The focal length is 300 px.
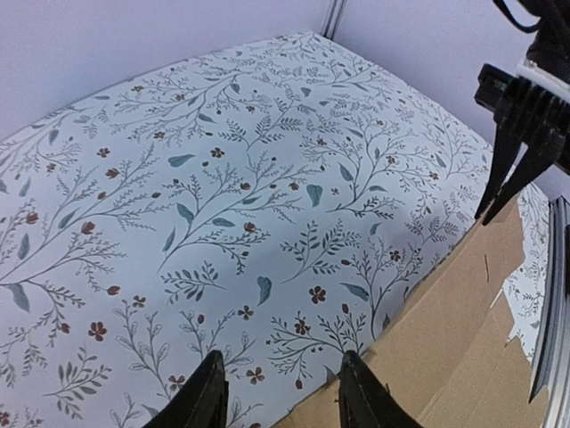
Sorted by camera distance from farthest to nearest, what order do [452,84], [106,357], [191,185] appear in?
1. [452,84]
2. [191,185]
3. [106,357]

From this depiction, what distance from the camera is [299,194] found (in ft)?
1.11

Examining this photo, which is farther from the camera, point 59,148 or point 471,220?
point 471,220

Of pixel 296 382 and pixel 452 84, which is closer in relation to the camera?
pixel 296 382

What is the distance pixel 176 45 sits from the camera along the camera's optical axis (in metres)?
0.45

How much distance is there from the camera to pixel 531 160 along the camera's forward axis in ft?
0.49

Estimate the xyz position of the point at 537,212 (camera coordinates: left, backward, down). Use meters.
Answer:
(-0.494, -0.444, 0.007)

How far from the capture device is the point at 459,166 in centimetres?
45.6

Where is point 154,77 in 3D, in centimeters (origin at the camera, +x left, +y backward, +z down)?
(20.8, -43.4, -21.4)

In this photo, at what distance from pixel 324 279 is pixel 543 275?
0.38m

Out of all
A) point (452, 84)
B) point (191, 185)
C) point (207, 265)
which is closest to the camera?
point (207, 265)

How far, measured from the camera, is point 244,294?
25.7 centimetres

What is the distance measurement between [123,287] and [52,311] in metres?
0.07

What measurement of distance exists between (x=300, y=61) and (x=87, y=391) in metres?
0.61

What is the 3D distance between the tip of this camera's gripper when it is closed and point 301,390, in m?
0.15

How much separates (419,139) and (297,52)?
31.5 cm

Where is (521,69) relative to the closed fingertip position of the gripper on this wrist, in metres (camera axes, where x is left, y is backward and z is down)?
(-0.103, -0.001, -0.113)

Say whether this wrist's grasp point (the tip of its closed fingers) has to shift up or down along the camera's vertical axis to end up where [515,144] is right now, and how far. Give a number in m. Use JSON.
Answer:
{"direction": "up", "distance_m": 0.096}

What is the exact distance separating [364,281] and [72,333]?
10.82 inches

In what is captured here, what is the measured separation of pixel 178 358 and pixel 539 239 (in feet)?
1.86

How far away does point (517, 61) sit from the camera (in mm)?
457

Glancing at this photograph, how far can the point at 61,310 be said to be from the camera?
0.676 ft

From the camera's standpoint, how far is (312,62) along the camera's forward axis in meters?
0.56

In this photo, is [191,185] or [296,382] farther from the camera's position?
[191,185]

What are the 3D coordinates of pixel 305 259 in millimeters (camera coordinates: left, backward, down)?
(-22, -291, 48)

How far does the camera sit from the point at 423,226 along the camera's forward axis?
35.0 centimetres

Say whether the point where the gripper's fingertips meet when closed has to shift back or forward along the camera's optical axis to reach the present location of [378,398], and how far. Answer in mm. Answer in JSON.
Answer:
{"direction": "back", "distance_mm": 29}
